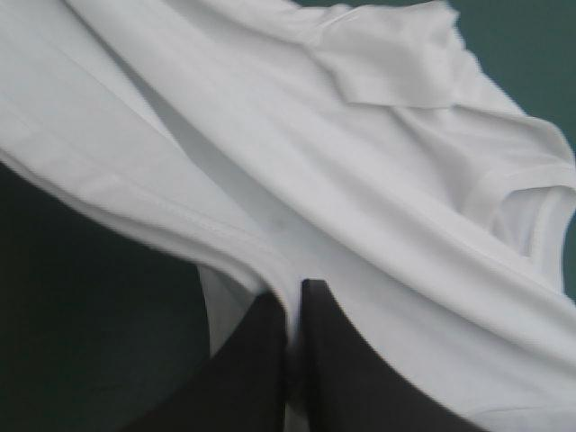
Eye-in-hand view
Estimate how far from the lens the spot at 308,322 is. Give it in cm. ~9.7 cm
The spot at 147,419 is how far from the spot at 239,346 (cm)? ~2.5 cm
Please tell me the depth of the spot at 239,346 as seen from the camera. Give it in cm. ~8.5 cm
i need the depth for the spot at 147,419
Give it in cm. ~6.2 cm
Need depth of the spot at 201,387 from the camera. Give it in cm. ~7.1 cm
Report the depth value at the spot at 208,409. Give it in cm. ~6.4 cm
